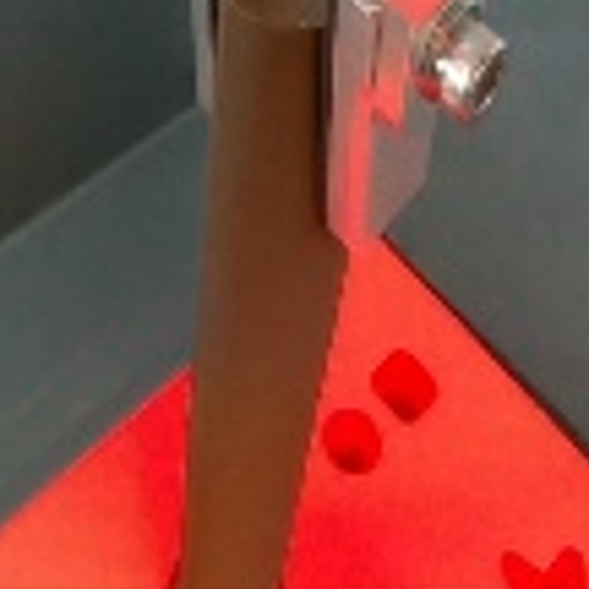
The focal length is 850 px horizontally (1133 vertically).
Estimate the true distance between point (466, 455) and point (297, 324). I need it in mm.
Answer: 127 millimetres
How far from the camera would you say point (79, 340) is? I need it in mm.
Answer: 319 millimetres
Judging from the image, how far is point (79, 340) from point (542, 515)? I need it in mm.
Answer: 171 millimetres
